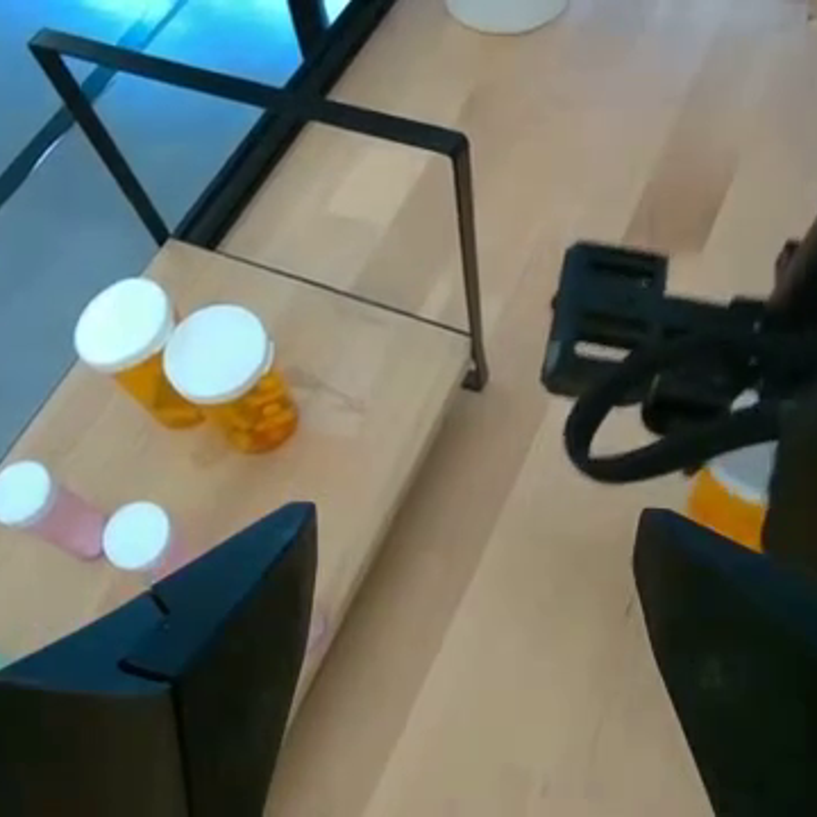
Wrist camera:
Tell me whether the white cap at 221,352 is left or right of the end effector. left
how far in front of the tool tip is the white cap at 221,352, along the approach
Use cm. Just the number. 20.4
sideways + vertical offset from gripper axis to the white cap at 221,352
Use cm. left 9.2; down 2.6
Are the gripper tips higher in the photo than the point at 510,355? no
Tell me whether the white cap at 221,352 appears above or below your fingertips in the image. above
